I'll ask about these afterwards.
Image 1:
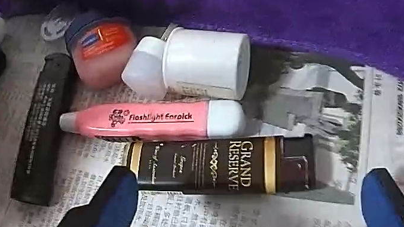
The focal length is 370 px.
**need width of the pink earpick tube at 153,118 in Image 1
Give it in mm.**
16 millimetres

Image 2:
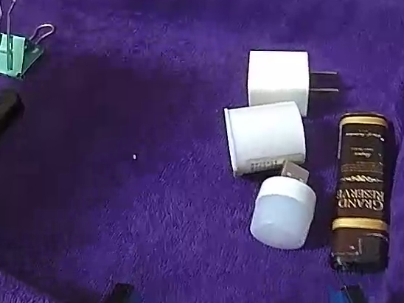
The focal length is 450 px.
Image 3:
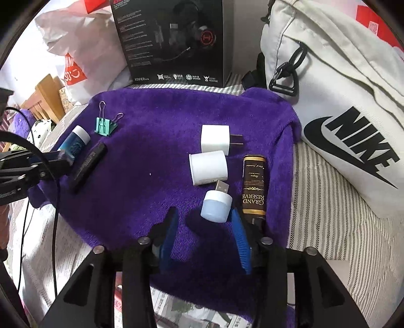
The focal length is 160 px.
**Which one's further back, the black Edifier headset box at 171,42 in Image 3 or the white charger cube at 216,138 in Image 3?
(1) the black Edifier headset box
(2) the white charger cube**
1

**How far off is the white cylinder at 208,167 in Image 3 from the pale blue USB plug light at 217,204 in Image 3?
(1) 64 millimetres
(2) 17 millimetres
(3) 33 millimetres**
3

